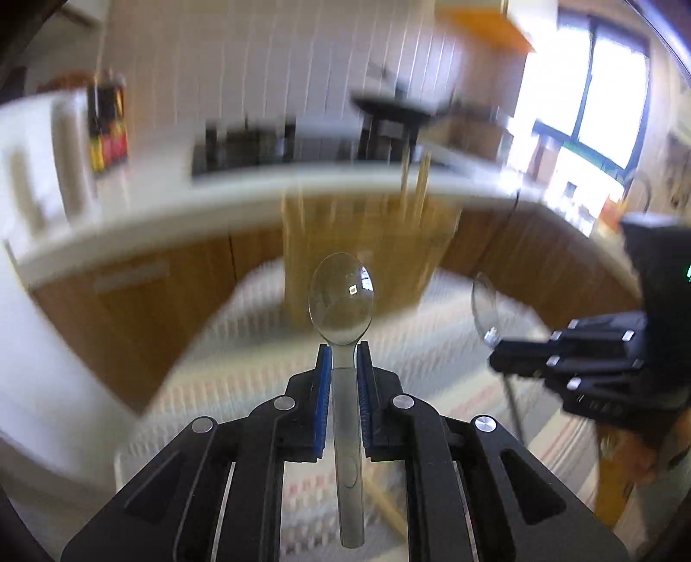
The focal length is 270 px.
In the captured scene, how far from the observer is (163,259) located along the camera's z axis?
32.3 cm

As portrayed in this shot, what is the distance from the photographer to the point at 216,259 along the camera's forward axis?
0.377 m

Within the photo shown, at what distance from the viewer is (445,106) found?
1.009 metres

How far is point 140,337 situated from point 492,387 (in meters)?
0.576

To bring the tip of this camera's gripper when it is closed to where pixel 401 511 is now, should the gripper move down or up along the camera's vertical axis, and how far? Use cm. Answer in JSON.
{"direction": "down", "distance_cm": 16.7}

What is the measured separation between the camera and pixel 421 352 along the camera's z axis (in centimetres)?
31.2

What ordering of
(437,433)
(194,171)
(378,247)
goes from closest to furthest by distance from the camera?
(437,433) → (378,247) → (194,171)

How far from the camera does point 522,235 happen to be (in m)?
0.891

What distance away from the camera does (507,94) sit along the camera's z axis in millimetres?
957

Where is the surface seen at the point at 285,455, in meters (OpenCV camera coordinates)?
(-0.017, 0.048, 0.063)

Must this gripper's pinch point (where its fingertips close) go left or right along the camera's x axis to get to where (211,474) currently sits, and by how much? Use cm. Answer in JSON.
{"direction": "left", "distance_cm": 3.6}

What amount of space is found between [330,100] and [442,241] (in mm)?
833

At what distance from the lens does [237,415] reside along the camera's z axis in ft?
0.732

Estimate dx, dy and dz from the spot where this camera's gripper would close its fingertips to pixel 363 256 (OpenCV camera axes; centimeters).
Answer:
(1.8, -6.3, 11.7)

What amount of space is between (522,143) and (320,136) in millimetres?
1267

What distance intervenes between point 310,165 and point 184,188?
0.234 metres

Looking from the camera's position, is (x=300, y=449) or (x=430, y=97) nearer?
(x=300, y=449)

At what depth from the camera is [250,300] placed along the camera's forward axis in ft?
1.099

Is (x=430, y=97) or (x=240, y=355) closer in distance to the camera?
(x=240, y=355)

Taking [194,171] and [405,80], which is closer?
[194,171]

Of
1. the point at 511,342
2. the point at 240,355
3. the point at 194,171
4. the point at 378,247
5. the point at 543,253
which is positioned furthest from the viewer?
the point at 543,253

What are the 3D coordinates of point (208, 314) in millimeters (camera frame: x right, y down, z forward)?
(-248, 51, 435)

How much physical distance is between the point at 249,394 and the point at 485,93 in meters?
1.672

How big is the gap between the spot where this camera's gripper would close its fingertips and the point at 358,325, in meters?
0.018

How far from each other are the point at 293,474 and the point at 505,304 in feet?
1.344

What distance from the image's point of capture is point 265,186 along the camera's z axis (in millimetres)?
353

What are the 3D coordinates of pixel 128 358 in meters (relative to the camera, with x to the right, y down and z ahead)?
(-0.433, 0.143, 0.387)
